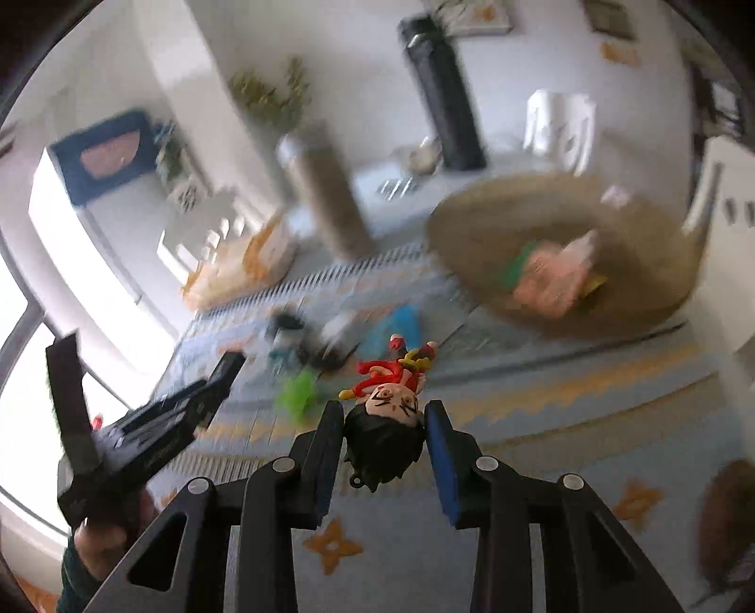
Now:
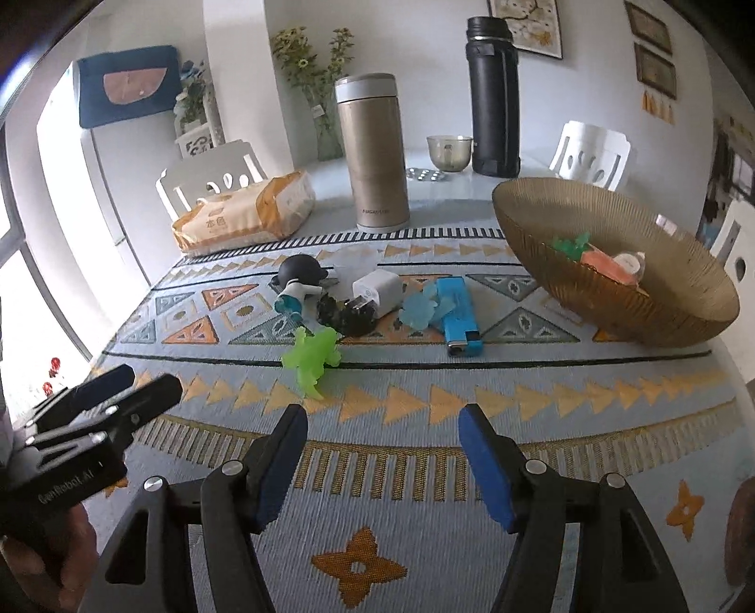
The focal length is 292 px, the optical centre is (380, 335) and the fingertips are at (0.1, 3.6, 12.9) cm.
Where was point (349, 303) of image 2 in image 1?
[319, 351]
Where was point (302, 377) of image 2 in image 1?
[292, 412]
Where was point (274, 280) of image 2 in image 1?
[268, 331]
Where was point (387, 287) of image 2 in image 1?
[347, 329]
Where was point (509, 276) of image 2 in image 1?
[460, 290]
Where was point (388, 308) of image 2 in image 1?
[351, 346]
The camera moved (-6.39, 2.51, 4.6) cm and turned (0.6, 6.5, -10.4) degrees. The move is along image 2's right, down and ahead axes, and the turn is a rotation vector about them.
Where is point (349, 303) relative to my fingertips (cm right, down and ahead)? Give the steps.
Match in image 1: (319, 351)
Lens distortion: small
Corrected for the turn = (319, 351) rotated by (-0.6, -6.5, 10.4) degrees = (281, 340)
Disparity in x = 281 - 349 = -68 px
Pixels from centre = 281 - 380 = -99 px
Depth = (focal length × move right - pixels from centre × move ahead) / disparity = (292 × (-6.39) - (-99) × 4.6) / (-68) = (-1865.88 - (-455.4)) / (-68) = -1410.48 / (-68) = 20.7 cm
Right of the camera = (x - centre x) × depth / focal length = (349 - 380) × 20.7 / 292 = -2.2 cm
Down from the camera = (y - centre y) × depth / focal length = (303 - 335) × 20.7 / 292 = -2.3 cm
Offset = (right, down, depth) - fingertips = (-2.2, -2.3, 20.7) - (0.1, 3.6, 12.9) = (-2.3, -5.9, 7.8) cm
Would the fingertips close on that exact spot? no
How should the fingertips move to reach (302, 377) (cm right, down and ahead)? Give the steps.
Match in image 1: (292, 412)
Lens distortion: too large to triangulate
Estimated depth ≈ 17.8 cm
Right of the camera ≈ -4.9 cm
Down from the camera ≈ 2.7 cm
Offset = (right, down, depth) - fingertips = (-4.9, 2.7, 17.8) - (0.1, 3.6, 12.9) = (-5.0, -0.9, 4.9) cm
Would the fingertips close on that exact spot? no
